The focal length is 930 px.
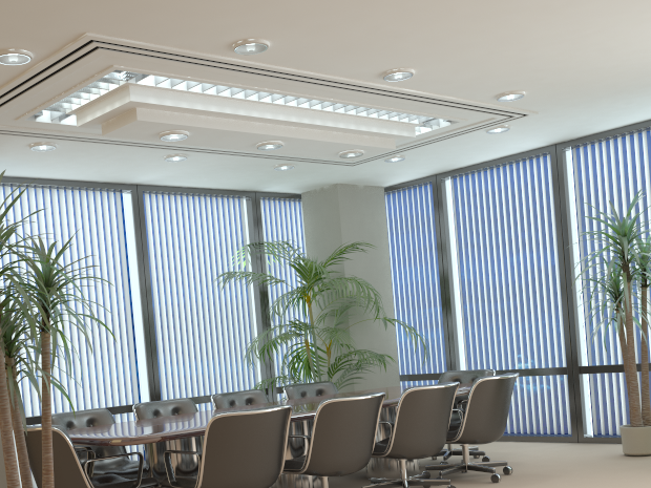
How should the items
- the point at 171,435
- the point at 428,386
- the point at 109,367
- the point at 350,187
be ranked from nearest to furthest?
the point at 171,435 → the point at 428,386 → the point at 109,367 → the point at 350,187

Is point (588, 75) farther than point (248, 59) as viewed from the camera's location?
Yes

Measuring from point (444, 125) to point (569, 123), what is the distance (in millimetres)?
1265

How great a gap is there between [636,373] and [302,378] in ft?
11.8

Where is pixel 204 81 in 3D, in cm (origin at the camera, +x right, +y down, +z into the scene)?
(-81, -107, 633)

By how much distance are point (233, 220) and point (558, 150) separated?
354cm

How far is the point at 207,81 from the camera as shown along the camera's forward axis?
6.34m

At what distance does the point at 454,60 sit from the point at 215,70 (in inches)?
63.7

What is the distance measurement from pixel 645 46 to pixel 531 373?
4.17 meters

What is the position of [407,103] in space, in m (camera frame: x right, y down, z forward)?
(0.63, -1.07, 7.49)

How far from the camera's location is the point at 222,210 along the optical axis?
415 inches

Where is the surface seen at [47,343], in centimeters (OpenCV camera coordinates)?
(-118, 42, 386)

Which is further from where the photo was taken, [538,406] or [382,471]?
[538,406]

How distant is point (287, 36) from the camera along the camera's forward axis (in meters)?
5.67

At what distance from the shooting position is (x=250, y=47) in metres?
5.71

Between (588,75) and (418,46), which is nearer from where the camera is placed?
(418,46)

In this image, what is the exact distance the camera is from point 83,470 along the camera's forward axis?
5.61m

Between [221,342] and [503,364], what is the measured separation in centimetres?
312

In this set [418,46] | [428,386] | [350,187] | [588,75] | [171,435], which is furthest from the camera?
[350,187]

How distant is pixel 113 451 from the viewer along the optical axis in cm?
725

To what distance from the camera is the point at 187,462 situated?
20.8 ft

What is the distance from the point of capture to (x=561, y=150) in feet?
32.1

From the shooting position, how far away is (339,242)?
35.3ft
